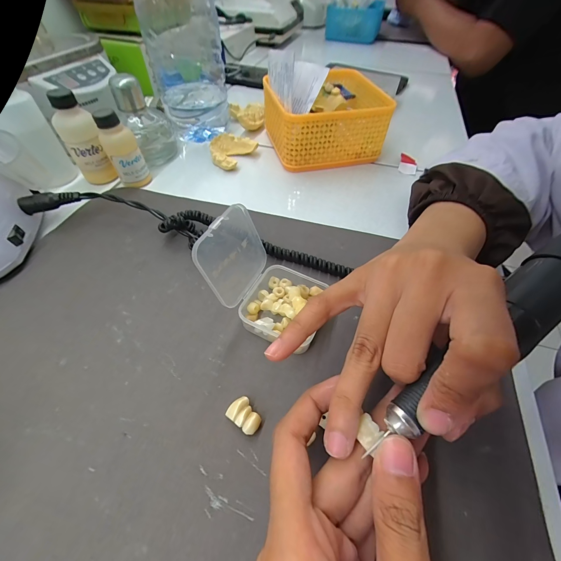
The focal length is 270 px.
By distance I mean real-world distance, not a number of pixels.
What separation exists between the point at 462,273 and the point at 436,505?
0.398 feet

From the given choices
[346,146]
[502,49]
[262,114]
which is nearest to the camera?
[346,146]

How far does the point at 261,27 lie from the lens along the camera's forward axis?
0.62m

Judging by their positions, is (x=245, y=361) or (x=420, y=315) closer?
(x=420, y=315)

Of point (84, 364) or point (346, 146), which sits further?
point (346, 146)

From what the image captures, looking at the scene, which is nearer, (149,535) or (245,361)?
(149,535)

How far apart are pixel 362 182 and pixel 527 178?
0.15m

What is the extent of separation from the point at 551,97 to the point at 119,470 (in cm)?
106.5

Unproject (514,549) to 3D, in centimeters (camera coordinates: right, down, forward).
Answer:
(11.2, 12.8, 13.1)

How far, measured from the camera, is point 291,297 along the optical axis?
0.20m

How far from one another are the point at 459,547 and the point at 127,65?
23.88 inches

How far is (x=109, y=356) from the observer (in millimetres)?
187

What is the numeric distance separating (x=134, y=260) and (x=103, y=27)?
0.39 meters

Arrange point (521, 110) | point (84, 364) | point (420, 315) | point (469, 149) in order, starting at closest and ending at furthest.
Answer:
1. point (420, 315)
2. point (84, 364)
3. point (469, 149)
4. point (521, 110)

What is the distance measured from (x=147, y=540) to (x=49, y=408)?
0.09 metres

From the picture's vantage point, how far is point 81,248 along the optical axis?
0.802ft

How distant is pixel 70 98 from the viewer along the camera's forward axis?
0.26 metres

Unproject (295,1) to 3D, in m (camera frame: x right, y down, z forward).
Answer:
(0.041, -0.772, 0.760)

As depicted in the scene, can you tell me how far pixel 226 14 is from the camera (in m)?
0.60

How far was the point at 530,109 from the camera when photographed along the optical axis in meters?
0.69

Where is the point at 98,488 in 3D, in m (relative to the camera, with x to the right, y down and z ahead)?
(-0.094, 0.108, 0.142)

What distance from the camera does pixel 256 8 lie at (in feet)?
1.97

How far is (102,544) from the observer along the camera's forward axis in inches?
5.16
